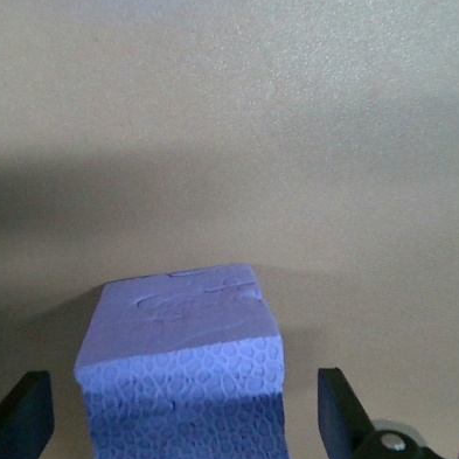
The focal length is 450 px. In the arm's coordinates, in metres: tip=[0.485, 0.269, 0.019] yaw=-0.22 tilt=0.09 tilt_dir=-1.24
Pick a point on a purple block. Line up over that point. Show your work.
Purple block: at (181, 361)
Where the gripper would land: (186, 376)
Error right in the picture: about 0.000 m
Error up in the picture: about 0.028 m
Picture right, in the arm's axes = (cos(yaw), sin(yaw)) = (cos(-0.22), sin(-0.22)) = (0.976, -0.218)
Picture up, in the arm's axes = (-sin(yaw), cos(yaw)) = (0.218, 0.976)
Move = error right * picture right + error up * picture up = 0.000 * (0.976, -0.218) + 0.028 * (0.218, 0.976) = (0.006, 0.027) m
Goal = tip + move = (0.485, 0.269) + (0.006, 0.027) = (0.491, 0.296) m
Distance to move = sqrt(0.006^2 + 0.027^2) = 0.028 m
Lined up before the move (within 0.02 m)? 0.028 >= 0.02, so no
